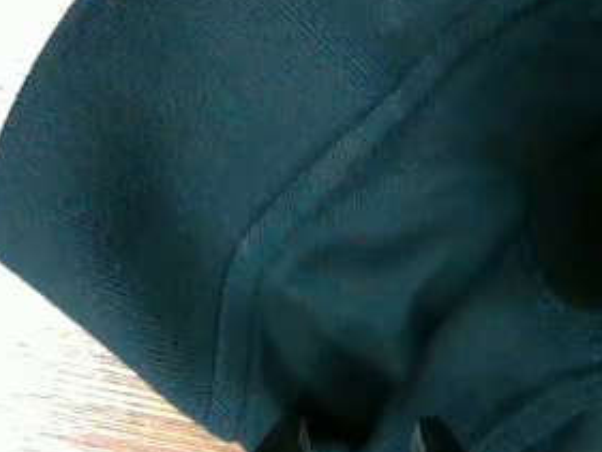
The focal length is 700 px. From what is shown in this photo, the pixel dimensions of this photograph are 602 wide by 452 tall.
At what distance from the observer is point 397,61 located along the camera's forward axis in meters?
0.13

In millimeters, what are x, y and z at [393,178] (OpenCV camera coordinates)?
(18, -9, 135)

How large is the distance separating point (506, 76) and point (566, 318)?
0.05 metres

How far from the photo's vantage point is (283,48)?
0.13 m

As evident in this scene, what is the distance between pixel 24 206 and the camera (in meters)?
0.14

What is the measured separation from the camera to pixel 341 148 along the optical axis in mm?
134

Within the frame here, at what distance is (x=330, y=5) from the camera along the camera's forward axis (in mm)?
123

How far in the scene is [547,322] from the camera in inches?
5.26

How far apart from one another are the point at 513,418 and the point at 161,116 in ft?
0.30

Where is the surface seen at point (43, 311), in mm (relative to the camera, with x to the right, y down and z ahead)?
(-57, 19, 163)

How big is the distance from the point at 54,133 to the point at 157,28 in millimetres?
27

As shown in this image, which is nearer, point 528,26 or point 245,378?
point 528,26

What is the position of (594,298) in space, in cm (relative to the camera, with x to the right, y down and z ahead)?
(5.4, 1.3, 12.4)

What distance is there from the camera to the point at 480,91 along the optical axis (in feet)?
0.42

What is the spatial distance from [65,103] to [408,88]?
0.06 metres

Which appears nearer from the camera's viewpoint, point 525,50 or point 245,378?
point 525,50

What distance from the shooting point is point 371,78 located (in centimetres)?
12.9

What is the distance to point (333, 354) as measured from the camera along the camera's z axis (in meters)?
0.15

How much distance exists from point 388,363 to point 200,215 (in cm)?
5.1

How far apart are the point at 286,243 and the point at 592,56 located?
6.9 centimetres
